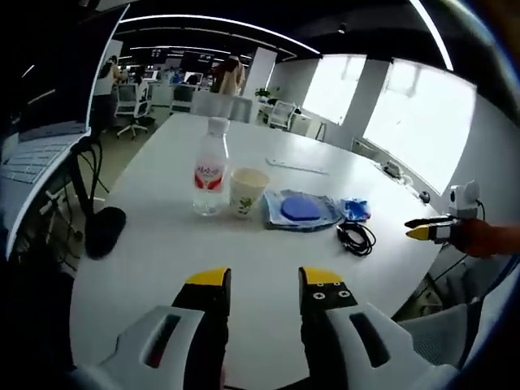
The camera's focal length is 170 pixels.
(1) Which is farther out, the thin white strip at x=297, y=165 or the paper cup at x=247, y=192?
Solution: My answer is the thin white strip.
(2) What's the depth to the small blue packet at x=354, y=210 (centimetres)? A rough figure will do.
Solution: About 48 centimetres.
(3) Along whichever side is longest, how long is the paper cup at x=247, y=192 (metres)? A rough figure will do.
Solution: It comes to about 0.09 metres.
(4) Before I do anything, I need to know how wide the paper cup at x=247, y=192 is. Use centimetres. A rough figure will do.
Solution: I'd estimate 6 centimetres.
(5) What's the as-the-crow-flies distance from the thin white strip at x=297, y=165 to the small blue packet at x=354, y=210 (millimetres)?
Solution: About 290 millimetres.
